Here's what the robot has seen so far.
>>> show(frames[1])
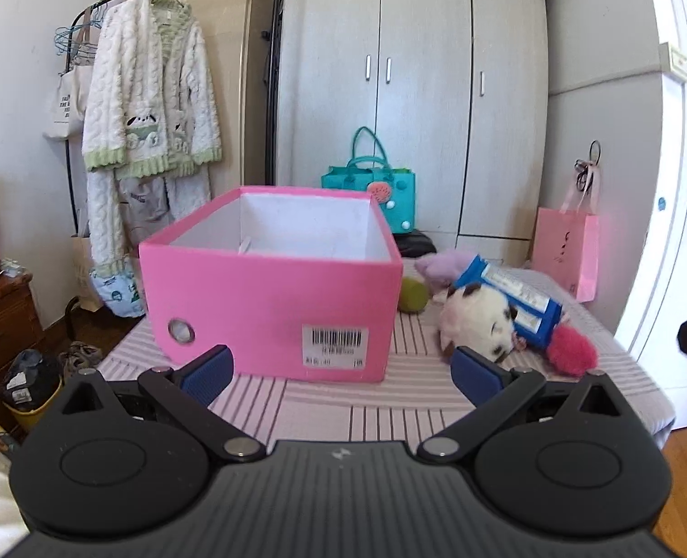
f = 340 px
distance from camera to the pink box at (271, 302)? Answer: 238mm
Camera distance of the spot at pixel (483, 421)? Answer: 67mm
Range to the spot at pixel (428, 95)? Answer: 1048mm
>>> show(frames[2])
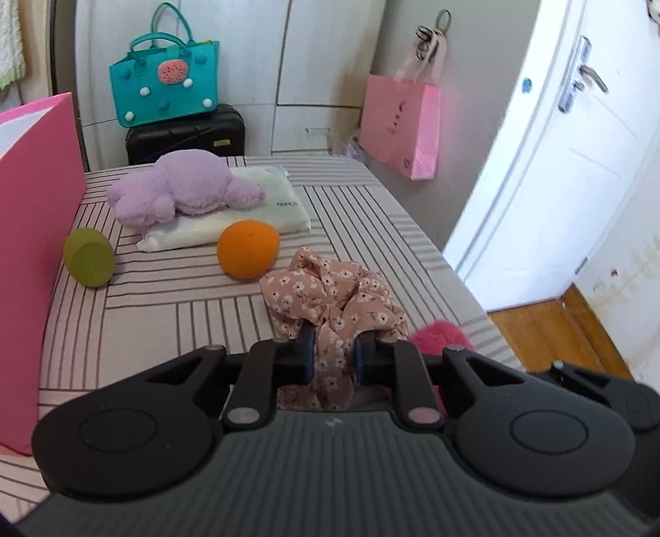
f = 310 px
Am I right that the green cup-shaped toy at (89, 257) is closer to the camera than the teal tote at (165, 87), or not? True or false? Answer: true
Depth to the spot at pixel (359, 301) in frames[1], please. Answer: 238mm
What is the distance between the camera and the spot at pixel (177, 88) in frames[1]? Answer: 928mm
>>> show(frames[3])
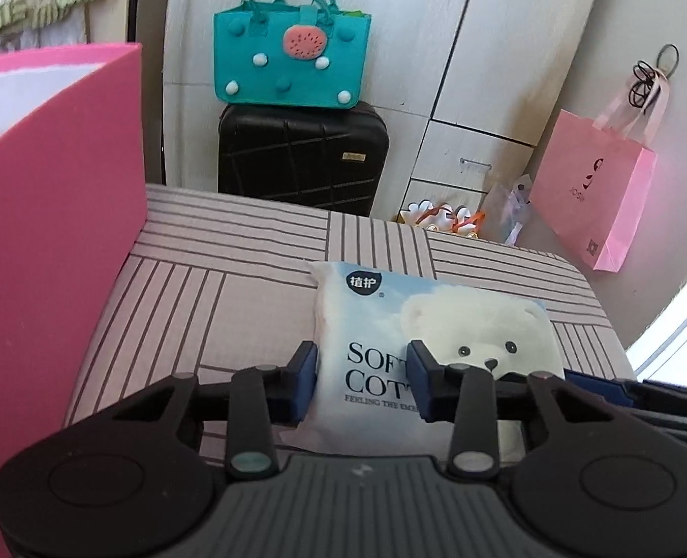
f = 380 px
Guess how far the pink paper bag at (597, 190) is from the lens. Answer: 610mm
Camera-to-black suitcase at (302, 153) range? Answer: 715mm
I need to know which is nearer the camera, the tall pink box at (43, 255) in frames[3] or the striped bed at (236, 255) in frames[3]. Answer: the tall pink box
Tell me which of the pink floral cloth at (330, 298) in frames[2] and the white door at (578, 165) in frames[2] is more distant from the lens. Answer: the white door
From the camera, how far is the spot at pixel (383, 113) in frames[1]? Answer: 1079mm
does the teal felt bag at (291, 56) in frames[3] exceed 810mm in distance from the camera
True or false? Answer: false
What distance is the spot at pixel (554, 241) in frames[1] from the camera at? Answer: 958mm
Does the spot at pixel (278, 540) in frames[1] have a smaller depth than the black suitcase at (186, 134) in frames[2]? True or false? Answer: true
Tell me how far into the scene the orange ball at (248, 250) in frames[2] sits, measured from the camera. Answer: 192mm
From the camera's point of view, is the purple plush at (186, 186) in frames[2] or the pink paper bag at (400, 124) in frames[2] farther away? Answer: the pink paper bag
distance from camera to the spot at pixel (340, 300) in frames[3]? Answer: 166mm
